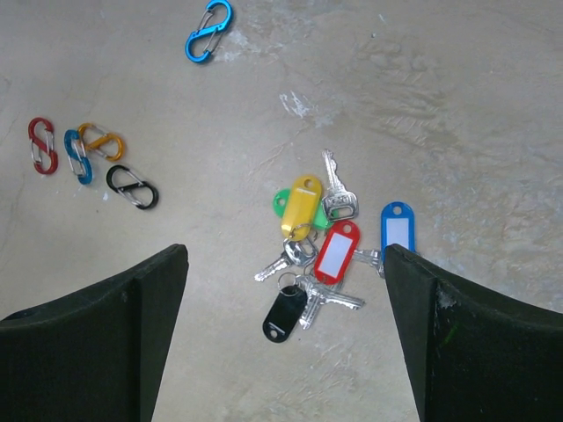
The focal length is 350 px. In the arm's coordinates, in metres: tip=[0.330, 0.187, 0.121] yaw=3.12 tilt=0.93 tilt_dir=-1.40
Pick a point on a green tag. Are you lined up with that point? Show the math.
Green tag: at (321, 223)
Where the gripper would land if lowered straight down: (322, 238)
Gap right in the image ≈ -0.001 m
Gap up in the image ≈ 0.011 m
Image right, in the arm's axes = (cos(yaw), sin(yaw)) = (cos(3.12), sin(3.12)) = (-1.000, 0.022)
Image up, in the arm's axes = (-sin(yaw), cos(yaw)) = (-0.022, -1.000)
Move = gap right × image right + gap up × image up = -0.001 × (-1.000, 0.022) + 0.011 × (-0.022, -1.000) = (0.001, -0.011) m
Target = tip + move = (0.330, 0.187) + (0.001, -0.011) = (0.331, 0.176) m
Distance to move = √(0.001² + (-0.011)²) = 0.011 m
Lined up (within 0.02 m)? 0.011 < 0.02, so yes
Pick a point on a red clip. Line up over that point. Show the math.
Red clip: at (47, 149)
Where the gripper would land if lowered straight down: (322, 238)
Gap right in the image ≈ -0.249 m
Gap up in the image ≈ 0.079 m
Image right, in the arm's axes = (cos(yaw), sin(yaw)) = (cos(3.12), sin(3.12)) = (-1.000, 0.022)
Image up, in the arm's axes = (-sin(yaw), cos(yaw)) = (-0.022, -1.000)
Move = gap right × image right + gap up × image up = -0.249 × (-1.000, 0.022) + 0.079 × (-0.022, -1.000) = (0.247, -0.084) m
Target = tip + move = (0.330, 0.187) + (0.247, -0.084) = (0.577, 0.103) m
Distance to move = √(0.247² + (-0.084)²) = 0.261 m
Already lined up (within 0.02 m)? 0.261 ≥ 0.02, so no
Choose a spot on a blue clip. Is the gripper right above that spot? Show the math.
Blue clip: at (73, 144)
Where the gripper would land if lowered straight down: (322, 238)
Gap right in the image ≈ -0.222 m
Gap up in the image ≈ 0.081 m
Image right, in the arm's axes = (cos(yaw), sin(yaw)) = (cos(3.12), sin(3.12)) = (-1.000, 0.022)
Image up, in the arm's axes = (-sin(yaw), cos(yaw)) = (-0.022, -1.000)
Move = gap right × image right + gap up × image up = -0.222 × (-1.000, 0.022) + 0.081 × (-0.022, -1.000) = (0.220, -0.086) m
Target = tip + move = (0.330, 0.187) + (0.220, -0.086) = (0.550, 0.101) m
Distance to move = √(0.220² + (-0.086)²) = 0.236 m
Lined up (within 0.02 m)? 0.236 ≥ 0.02, so no
